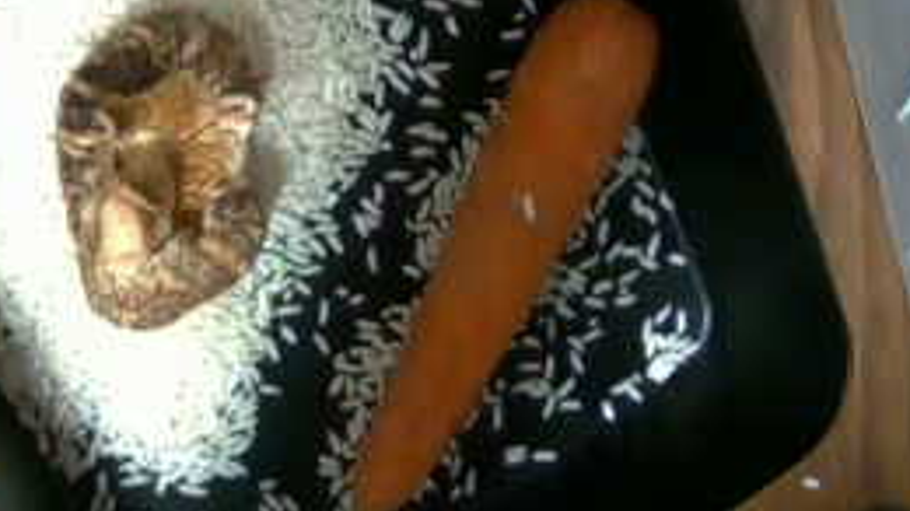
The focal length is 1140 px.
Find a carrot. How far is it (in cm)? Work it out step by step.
Position in the image: (586, 68)
Endpoints: (448, 237), (541, 286)
Span in the image = √((541 - 448)² + (286 - 237)²) = 105 px
True span ≈ 2.4 cm
Depth = focal length × true span / span in the image = 1140 × 2.4 / 105 = 26.1 cm
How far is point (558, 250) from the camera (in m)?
0.261
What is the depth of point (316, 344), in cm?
27.0
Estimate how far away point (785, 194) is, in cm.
26.2
